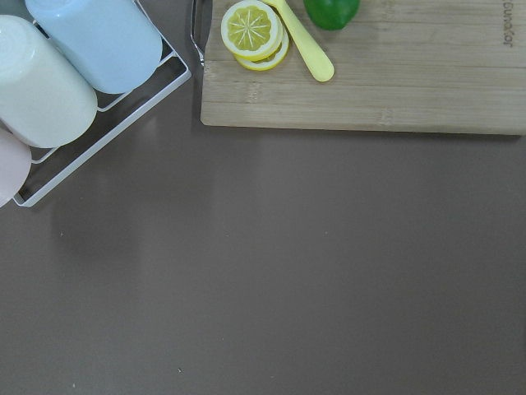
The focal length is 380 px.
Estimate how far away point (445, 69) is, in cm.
37.9
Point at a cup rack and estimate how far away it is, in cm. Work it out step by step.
Position in the image: (117, 110)
Opposite edges: (16, 203), (175, 50)
Size in pixels = √((175 - 16)² + (203 - 50)²) = 221 px
True size ≈ 23.4 cm
Distance from the camera = focal length × true size / size in pixels = 380 × 23.4 / 221 = 40.2 cm
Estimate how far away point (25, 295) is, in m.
0.398
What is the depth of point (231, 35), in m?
0.379
